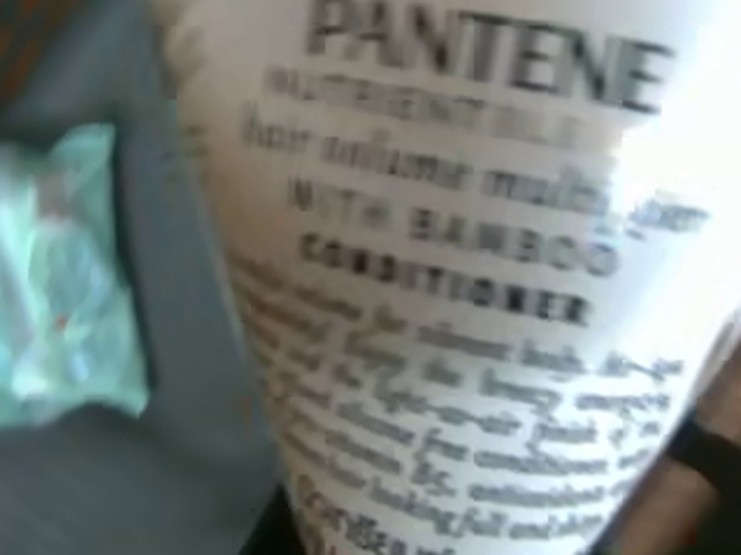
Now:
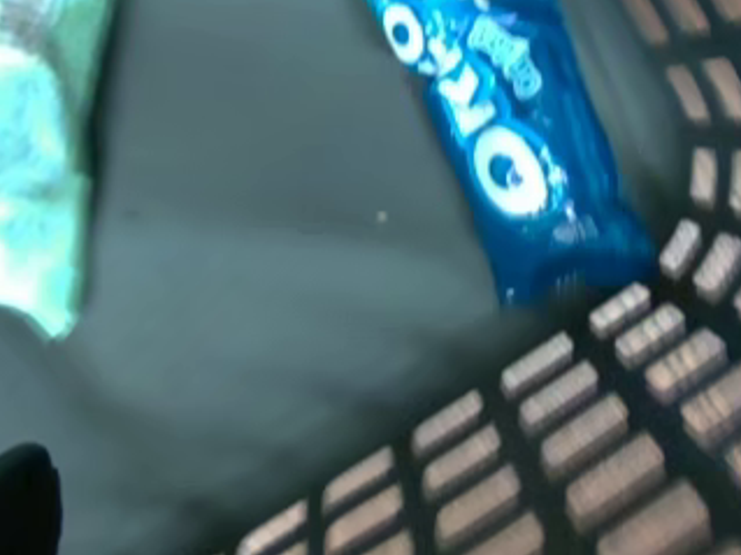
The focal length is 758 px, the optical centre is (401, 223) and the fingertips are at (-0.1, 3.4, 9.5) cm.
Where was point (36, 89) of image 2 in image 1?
[77, 242]
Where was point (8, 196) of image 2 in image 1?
[82, 320]
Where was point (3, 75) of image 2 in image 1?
[56, 240]
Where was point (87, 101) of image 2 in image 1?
[113, 239]
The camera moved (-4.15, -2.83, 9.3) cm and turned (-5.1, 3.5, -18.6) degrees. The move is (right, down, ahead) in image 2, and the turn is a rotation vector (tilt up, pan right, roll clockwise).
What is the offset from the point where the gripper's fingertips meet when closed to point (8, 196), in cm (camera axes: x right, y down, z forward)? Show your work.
In image 1: (82, 320)
Lens distortion: small
Without the rotation = (82, 320) rotated by (5.1, -3.5, 18.6) degrees = (23, 138)
Disparity in y = 138 - 196 = -58 px
Pixels from centre = 138 - 223 = -85 px
Depth = (focal length * move down - pixels from centre * move ahead) / disparity = (758 * (-2.83) - (-85) * 9.3) / (-58) = (-2145.14 - (-790.5)) / (-58) = -1354.64 / (-58) = 23.4 cm
Right of the camera ≈ -12.3 cm
Down from the camera ≈ -0.9 cm
Offset = (right, down, depth) - fingertips = (-12.3, -0.9, 23.4) - (-0.1, 3.4, 9.5) = (-12.2, -4.3, 13.9) cm
Is that point where the fingertips would close? no
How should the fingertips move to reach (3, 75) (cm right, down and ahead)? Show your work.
In image 1: (56, 240)
Lens distortion: small
Without the rotation = (56, 240) rotated by (5.1, -3.5, 18.6) degrees = (20, 50)
Disparity in y = 50 - 75 = -25 px
Pixels from centre = 50 - 223 = -173 px
Depth = (focal length * move down - pixels from centre * move ahead) / disparity = (758 * (-2.83) - (-173) * 9.3) / (-25) = (-2145.14 - (-1608.9)) / (-25) = -536.24 / (-25) = 21.4 cm
Right of the camera ≈ -11.4 cm
Down from the camera ≈ -4.3 cm
Offset = (right, down, depth) - fingertips = (-11.4, -4.3, 21.4) - (-0.1, 3.4, 9.5) = (-11.3, -7.7, 11.9) cm
Is that point where the fingertips would close? no
